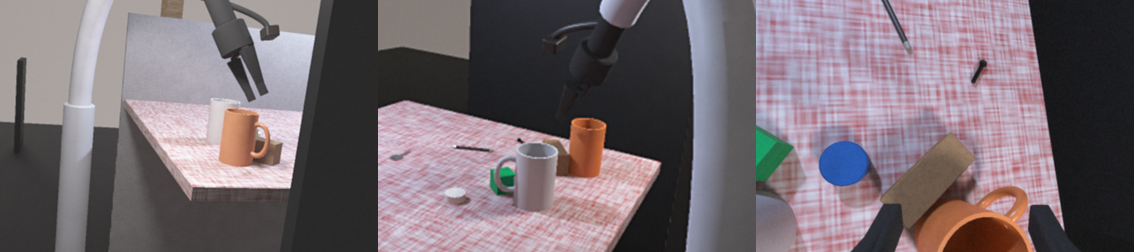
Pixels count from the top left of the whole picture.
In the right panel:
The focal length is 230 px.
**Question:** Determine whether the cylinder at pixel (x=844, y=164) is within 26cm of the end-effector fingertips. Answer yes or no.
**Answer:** yes

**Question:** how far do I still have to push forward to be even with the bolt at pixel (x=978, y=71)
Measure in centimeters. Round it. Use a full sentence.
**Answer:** For the fingertips to be even with the bolt at pixel (x=978, y=71), the arm must advance 20cm.

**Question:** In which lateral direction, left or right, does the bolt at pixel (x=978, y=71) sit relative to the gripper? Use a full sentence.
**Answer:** Compared with the jaws, the bolt at pixel (x=978, y=71) is off to the right.

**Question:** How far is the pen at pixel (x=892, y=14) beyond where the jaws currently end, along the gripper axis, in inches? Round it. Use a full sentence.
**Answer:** The approach-axis offset between the TCP and the pen at pixel (x=892, y=14) is 8in.

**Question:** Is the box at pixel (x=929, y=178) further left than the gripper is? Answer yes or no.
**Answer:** yes

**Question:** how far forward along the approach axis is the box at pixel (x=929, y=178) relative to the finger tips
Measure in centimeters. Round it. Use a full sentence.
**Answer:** Along where the gripper points, the separation between its tips and the box at pixel (x=929, y=178) is 8cm.

